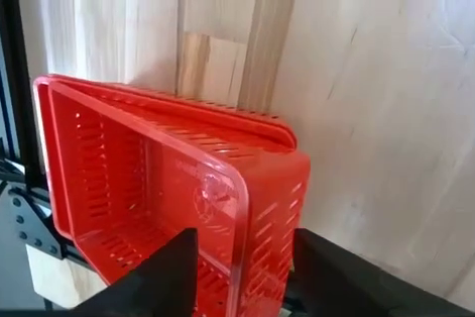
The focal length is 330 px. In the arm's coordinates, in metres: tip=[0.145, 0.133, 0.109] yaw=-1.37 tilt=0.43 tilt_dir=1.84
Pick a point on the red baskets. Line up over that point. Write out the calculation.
Red baskets: at (185, 192)
Going straight down, the gripper lands at: (246, 241)
Offset right in the picture ≈ -0.086 m
Offset up in the picture ≈ -0.038 m (as if seen from straight overhead; perspective puts the point's pixel above the landing spot)
Picture right, in the arm's axes = (cos(yaw), sin(yaw)) = (cos(-1.37), sin(-1.37)) = (0.199, -0.980)
Picture up, in the arm's axes = (-sin(yaw), cos(yaw)) = (0.980, 0.199)
Move = offset right · picture right + offset up · picture up = -0.086 · (0.199, -0.980) + (-0.038) · (0.980, 0.199) = (-0.054, 0.077) m
Goal = tip + move = (0.145, 0.133) + (-0.054, 0.077) = (0.091, 0.210) m
Length of the move = √((-0.054)² + 0.077²) = 0.094 m
Lined up before moving (within 0.02 m)? 0.094 ≥ 0.02, so no
